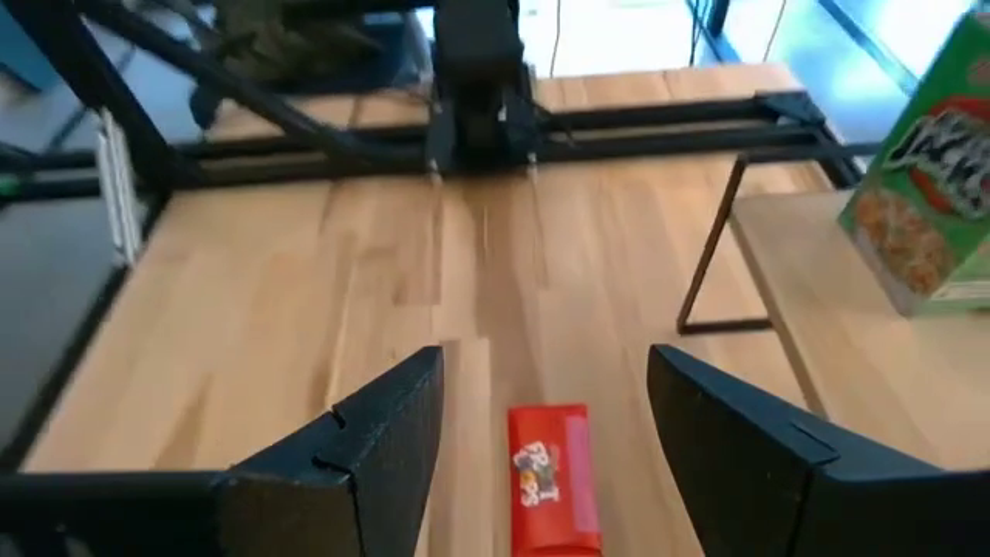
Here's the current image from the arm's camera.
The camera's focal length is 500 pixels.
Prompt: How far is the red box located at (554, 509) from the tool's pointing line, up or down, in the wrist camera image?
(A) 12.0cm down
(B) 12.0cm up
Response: A

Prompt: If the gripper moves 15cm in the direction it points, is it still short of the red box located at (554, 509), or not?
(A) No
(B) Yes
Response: A

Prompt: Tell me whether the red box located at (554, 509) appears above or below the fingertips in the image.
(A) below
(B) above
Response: A

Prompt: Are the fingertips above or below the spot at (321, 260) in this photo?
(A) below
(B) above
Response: A

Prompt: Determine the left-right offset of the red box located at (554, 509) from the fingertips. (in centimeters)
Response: 1.2cm right

